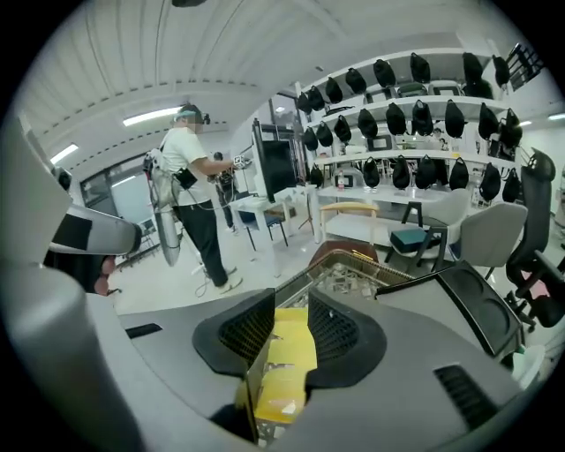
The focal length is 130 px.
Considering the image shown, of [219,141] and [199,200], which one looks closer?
[199,200]

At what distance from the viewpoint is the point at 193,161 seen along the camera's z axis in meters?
0.72

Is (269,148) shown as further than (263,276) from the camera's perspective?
No

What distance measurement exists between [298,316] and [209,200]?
1042 millimetres

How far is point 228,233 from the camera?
266.8 cm

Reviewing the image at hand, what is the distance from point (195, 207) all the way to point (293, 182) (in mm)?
889

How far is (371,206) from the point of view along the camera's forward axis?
0.75 m

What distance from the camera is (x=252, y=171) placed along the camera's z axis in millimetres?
1230

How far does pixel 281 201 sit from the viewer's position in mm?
1133

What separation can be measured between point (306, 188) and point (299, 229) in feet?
3.15

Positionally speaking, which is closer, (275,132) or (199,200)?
(199,200)

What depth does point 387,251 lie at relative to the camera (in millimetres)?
1209

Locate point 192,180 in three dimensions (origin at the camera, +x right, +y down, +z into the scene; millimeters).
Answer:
(-631, -296, 757)

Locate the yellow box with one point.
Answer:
[287,353]

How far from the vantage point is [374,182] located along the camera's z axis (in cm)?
98.5

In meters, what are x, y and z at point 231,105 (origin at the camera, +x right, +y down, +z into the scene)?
(-1.350, -2.906, 2.451)

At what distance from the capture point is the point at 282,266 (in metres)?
1.44

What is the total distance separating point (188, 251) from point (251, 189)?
2.02m
